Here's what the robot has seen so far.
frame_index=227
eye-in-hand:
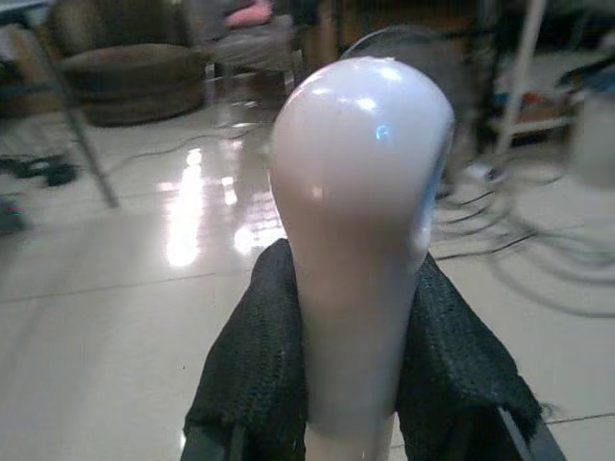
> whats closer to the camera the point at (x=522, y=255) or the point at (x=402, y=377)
Closer: the point at (x=402, y=377)
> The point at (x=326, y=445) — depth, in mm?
Roughly 80 millimeters.
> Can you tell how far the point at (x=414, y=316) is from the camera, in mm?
Approximately 75 millimeters.
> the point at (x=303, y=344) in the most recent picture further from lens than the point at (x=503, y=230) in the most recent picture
no
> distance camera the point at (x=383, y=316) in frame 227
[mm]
Its depth is about 63 millimeters.
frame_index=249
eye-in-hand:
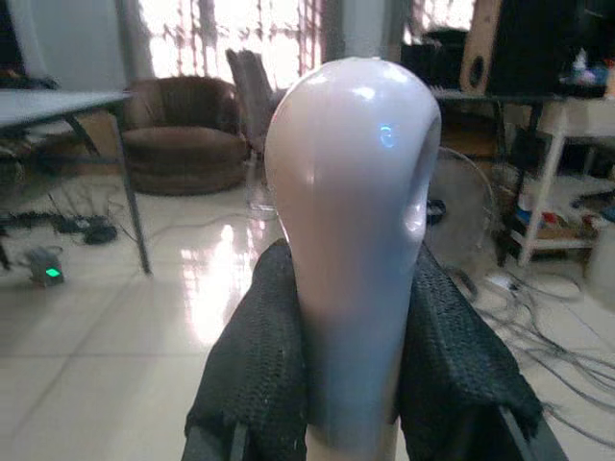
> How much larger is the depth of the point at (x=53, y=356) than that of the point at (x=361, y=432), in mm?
Around 921 millimeters, I think.
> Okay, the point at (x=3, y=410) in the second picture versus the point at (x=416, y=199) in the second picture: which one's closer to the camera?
The point at (x=416, y=199) in the second picture is nearer the lens.
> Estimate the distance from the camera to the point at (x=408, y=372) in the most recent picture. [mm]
Roughly 75 millimeters from the viewpoint.
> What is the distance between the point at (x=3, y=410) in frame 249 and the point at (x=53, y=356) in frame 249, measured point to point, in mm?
They're about 156 millimeters apart.
